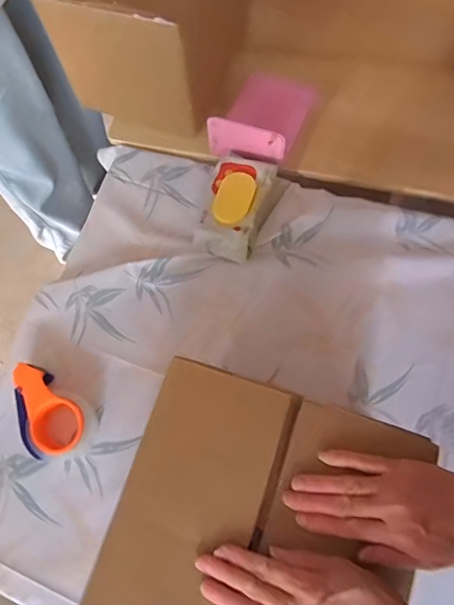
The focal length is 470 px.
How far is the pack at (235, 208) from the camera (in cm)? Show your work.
Opposite edges: (250, 159), (218, 256)
Physical size: about 17.9 cm
Size in pixels = sqrt((250 - 218)^2 + (256 - 159)^2) = 102 px
Depth = focal length * physical size / size in pixels = 470 * 17.9 / 102 = 82.5 cm
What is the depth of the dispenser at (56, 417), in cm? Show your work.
Opposite edges: (39, 367), (39, 459)
Physical size: about 14.3 cm
Size in pixels = 459 - 367 = 92 px
Depth = focal length * physical size / size in pixels = 470 * 14.3 / 92 = 73.1 cm
